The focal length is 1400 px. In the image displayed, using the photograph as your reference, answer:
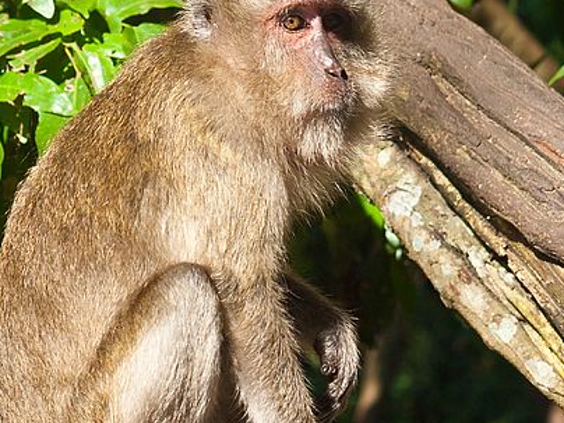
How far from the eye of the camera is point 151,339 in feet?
12.5

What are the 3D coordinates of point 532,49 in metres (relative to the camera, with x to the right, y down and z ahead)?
(1.28, -0.83, 7.19)

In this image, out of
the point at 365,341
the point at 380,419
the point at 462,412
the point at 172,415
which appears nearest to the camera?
the point at 172,415

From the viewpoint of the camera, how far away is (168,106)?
165 inches

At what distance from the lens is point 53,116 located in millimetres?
4199

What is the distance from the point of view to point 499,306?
14.3ft

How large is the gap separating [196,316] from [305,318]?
80 cm

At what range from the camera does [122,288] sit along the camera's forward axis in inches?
158

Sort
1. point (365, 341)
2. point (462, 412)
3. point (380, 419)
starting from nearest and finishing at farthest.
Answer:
point (365, 341), point (380, 419), point (462, 412)

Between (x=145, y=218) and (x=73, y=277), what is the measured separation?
0.88ft

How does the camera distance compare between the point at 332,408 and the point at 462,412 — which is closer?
the point at 332,408

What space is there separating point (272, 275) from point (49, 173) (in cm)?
73

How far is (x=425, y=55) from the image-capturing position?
443 cm

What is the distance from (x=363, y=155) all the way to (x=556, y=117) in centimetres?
78

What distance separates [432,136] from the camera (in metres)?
4.38

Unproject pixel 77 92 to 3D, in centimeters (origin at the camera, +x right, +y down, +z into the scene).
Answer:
(-61, -36, 426)

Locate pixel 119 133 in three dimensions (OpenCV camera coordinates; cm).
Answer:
(-48, -23, 419)

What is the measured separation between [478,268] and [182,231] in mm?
967

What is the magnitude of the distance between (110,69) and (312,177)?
720 millimetres

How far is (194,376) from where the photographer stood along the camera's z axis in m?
3.86

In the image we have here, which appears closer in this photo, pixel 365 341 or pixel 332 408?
pixel 332 408

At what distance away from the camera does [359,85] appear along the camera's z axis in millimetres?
4489
